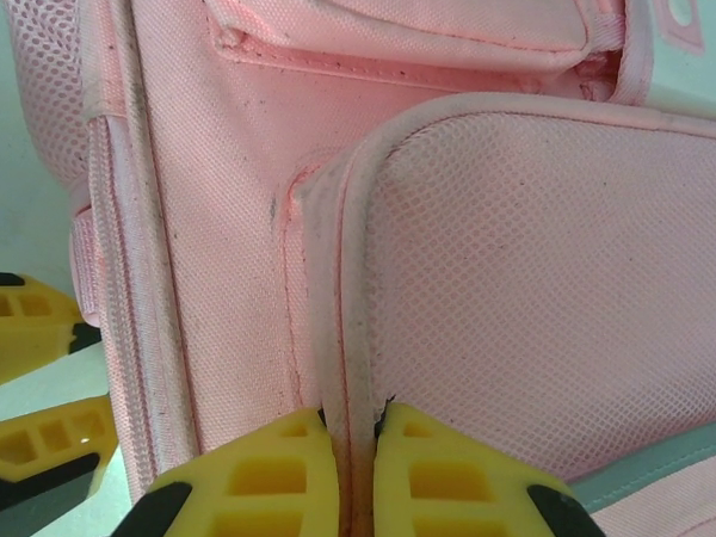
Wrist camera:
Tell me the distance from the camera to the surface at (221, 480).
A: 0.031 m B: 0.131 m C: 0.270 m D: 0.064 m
D
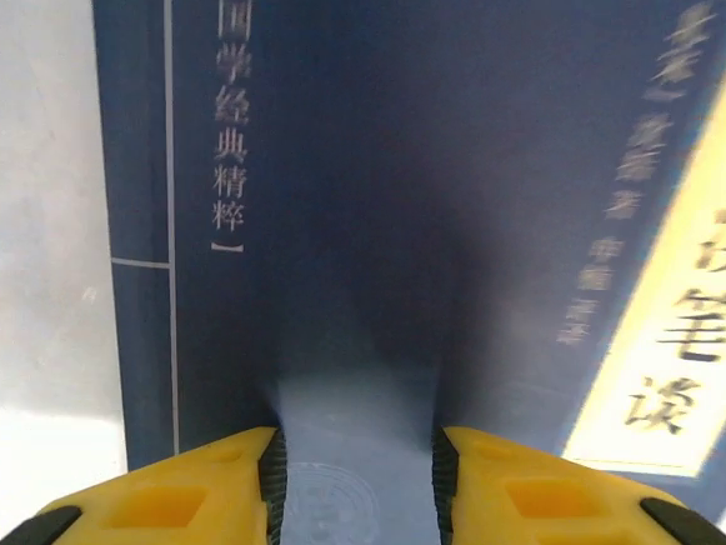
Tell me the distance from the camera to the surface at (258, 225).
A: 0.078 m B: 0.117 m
A
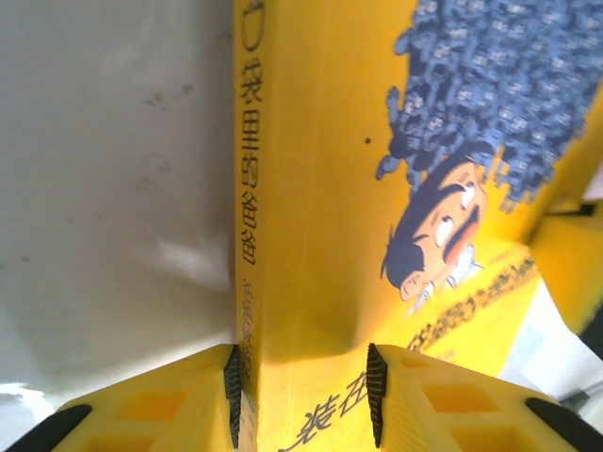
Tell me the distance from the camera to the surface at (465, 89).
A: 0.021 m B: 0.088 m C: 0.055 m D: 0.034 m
B
